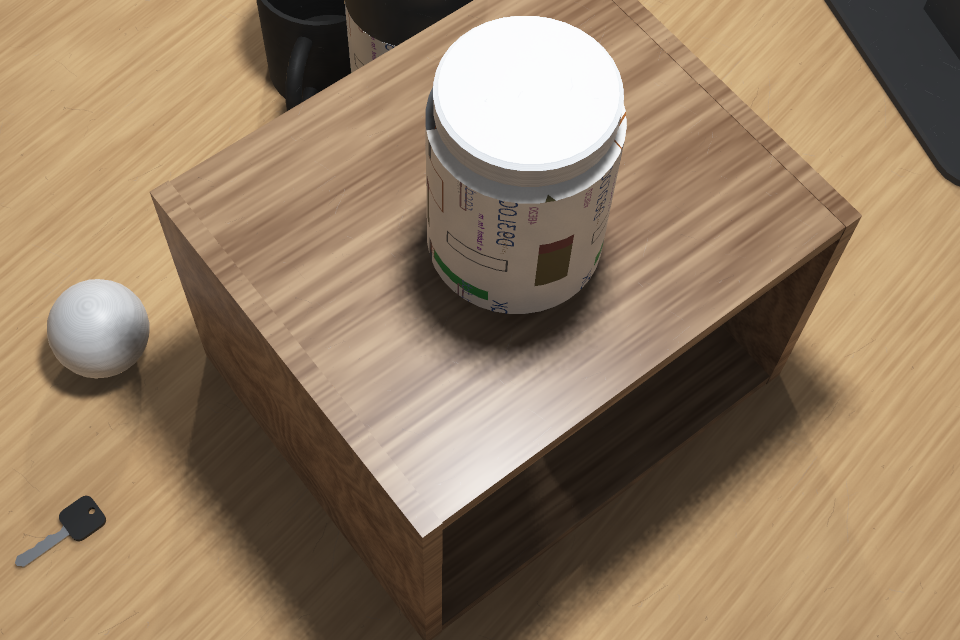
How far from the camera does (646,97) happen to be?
689 millimetres

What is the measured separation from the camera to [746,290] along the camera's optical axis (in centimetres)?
64.0

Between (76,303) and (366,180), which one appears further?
(76,303)

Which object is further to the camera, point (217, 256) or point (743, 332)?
point (743, 332)

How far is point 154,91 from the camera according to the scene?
90.2cm

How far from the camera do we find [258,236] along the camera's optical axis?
647mm

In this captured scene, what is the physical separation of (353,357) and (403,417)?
0.121ft

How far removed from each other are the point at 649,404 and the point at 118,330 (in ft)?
0.995

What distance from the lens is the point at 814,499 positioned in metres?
0.785

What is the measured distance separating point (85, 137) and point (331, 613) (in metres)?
0.352

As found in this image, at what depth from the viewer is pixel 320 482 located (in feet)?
2.387

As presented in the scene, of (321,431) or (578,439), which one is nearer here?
(321,431)

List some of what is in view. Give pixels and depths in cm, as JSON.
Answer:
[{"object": "ball", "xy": [98, 328], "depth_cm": 76.3}, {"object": "jar", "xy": [521, 162], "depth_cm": 52.6}]

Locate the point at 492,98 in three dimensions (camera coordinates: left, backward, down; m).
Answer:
(-0.005, -0.539, -0.086)

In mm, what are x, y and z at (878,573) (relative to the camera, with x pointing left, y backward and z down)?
(-221, -766, 140)

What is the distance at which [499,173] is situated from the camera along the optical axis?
531mm

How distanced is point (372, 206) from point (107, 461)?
0.805 feet

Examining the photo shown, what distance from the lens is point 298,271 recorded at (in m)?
0.639
